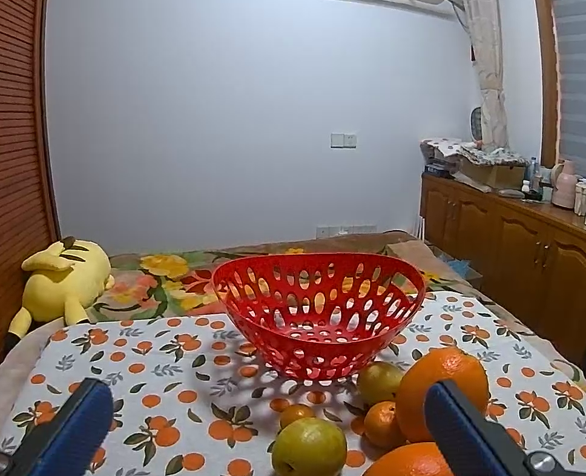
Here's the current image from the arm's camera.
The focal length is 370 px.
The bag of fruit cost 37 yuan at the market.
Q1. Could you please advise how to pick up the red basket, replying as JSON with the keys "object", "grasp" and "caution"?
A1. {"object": "red basket", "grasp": "pinch the rim with one finger inside and one outside", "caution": "lift gently and avoid knocking the fruit in front of it"}

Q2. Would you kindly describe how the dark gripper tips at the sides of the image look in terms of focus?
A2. Blurry and out of focus

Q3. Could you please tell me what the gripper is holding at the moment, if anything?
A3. Nothing, it is empty

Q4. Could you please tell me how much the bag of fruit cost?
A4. The bag of fruit cost 37 yuan.

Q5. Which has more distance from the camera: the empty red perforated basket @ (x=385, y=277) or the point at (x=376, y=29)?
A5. The point at (x=376, y=29) is the more distant one.

